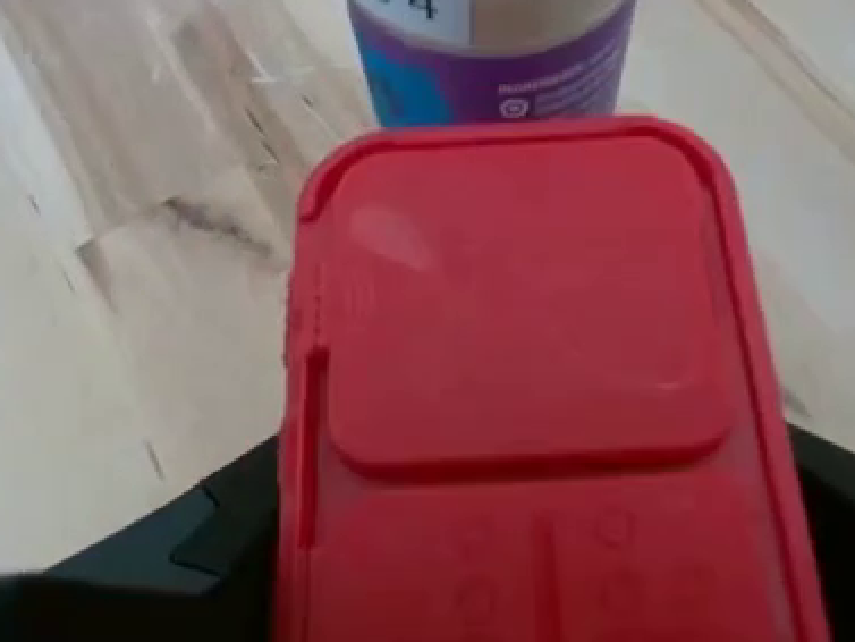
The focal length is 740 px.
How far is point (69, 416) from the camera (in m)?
0.155
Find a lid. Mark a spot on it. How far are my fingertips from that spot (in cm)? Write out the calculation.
Where the fingertips would meet: at (549, 430), depth: about 10.9 cm
Lid: at (531, 382), depth: about 7.2 cm
Ahead = object depth - fingertip depth = 7.2 - 10.9 = -3.7 cm
Right of the fingertips: about -0.5 cm
Down from the fingertips: about -1.1 cm
Total distance = sqrt(ahead^2 + right^2 + down^2) = sqrt((-3.7)^2 + (-0.5)^2 + (-1.1)^2) = 3.9 cm
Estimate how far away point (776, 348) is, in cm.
15.5
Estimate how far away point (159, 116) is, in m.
0.185
